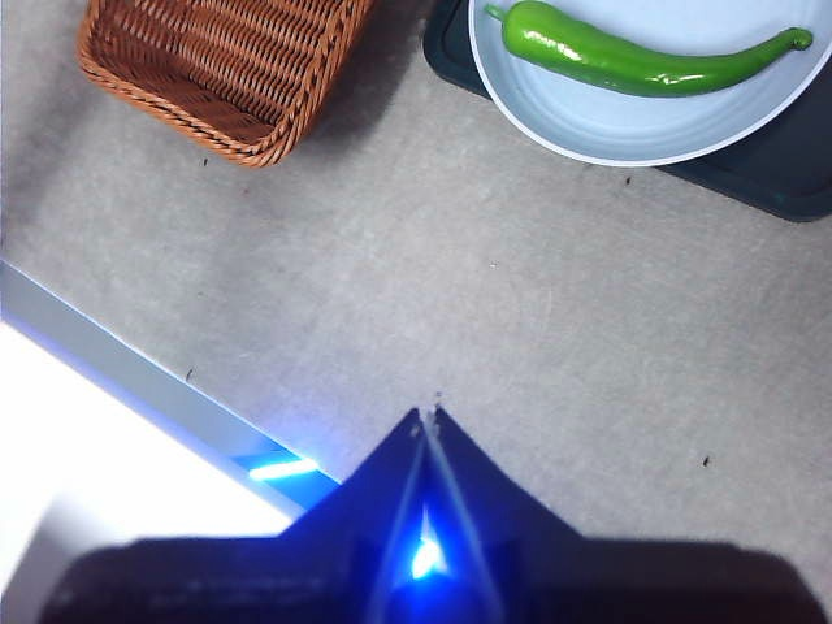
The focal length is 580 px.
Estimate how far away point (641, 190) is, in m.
0.349
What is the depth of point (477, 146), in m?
0.380
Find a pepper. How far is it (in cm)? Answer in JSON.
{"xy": [541, 35], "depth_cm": 33.2}
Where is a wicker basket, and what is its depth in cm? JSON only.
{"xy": [238, 72], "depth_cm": 42.3}
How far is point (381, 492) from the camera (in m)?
0.091
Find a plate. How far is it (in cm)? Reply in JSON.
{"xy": [590, 124], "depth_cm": 35.3}
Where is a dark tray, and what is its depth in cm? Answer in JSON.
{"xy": [778, 169], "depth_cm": 32.5}
